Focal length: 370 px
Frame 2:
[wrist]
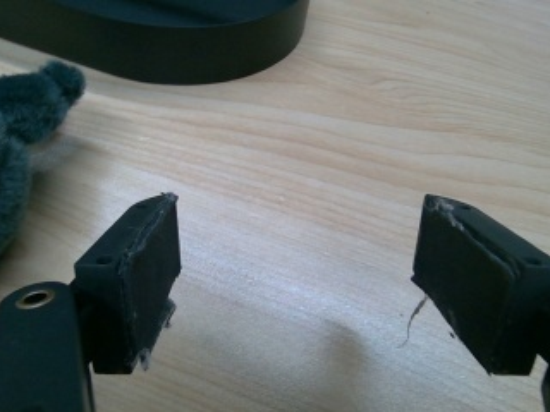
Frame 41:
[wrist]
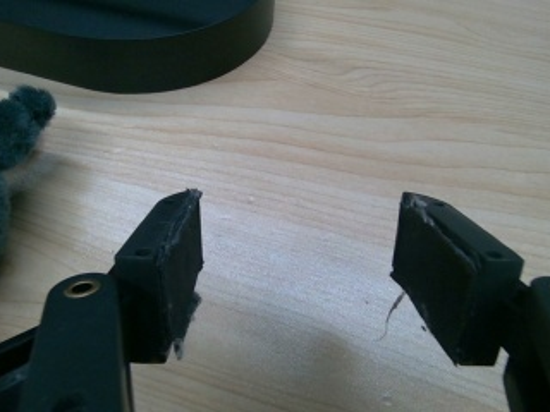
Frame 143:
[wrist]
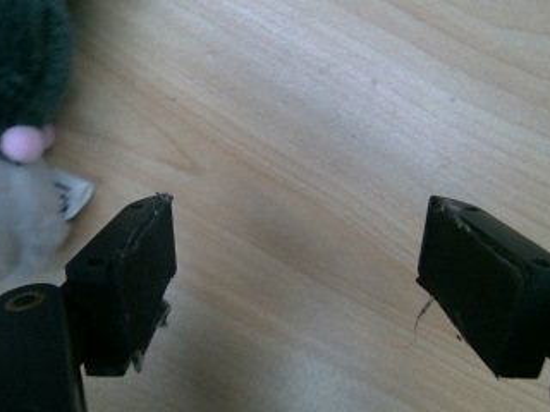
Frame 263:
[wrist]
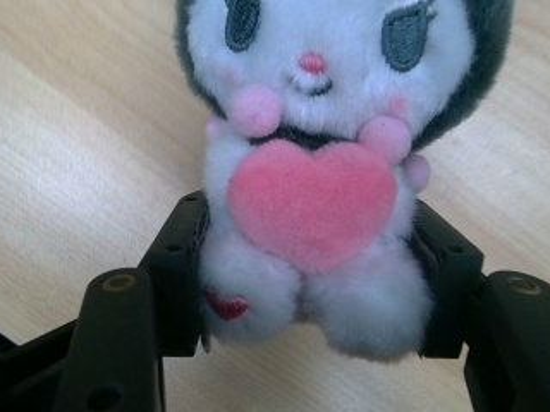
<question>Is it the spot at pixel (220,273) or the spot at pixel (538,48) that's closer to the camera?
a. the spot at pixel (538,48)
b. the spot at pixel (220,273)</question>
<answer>b. the spot at pixel (220,273)</answer>
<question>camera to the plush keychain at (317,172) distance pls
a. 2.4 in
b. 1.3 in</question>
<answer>a. 2.4 in</answer>
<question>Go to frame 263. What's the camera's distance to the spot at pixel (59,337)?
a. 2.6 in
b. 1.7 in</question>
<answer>a. 2.6 in</answer>
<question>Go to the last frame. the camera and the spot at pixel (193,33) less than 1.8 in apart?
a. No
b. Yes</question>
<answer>a. No</answer>
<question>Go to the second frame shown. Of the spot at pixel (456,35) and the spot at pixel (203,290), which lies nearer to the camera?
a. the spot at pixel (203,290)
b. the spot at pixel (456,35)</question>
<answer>a. the spot at pixel (203,290)</answer>
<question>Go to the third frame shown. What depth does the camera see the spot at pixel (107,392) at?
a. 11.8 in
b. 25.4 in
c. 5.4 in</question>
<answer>c. 5.4 in</answer>
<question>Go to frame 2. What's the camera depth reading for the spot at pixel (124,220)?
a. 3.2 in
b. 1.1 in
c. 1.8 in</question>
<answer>a. 3.2 in</answer>
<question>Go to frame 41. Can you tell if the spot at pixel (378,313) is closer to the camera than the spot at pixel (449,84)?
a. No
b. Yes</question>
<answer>b. Yes</answer>
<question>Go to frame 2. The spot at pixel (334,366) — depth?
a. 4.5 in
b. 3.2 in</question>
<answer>a. 4.5 in</answer>
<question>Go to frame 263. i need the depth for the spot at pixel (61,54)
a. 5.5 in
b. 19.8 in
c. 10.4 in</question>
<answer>a. 5.5 in</answer>
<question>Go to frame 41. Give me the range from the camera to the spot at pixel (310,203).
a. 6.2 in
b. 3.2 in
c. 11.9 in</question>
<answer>a. 6.2 in</answer>
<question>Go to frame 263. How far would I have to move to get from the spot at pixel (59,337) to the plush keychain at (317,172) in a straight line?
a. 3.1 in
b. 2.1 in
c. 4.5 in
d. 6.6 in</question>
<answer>b. 2.1 in</answer>
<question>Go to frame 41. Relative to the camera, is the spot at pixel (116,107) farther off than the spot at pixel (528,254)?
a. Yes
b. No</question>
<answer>a. Yes</answer>
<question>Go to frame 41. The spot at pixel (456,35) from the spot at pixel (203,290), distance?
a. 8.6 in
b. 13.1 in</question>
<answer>a. 8.6 in</answer>
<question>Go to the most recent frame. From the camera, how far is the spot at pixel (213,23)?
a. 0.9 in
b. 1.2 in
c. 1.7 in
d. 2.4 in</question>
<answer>d. 2.4 in</answer>
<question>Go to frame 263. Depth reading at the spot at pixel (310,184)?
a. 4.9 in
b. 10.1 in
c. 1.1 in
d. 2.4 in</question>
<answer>d. 2.4 in</answer>
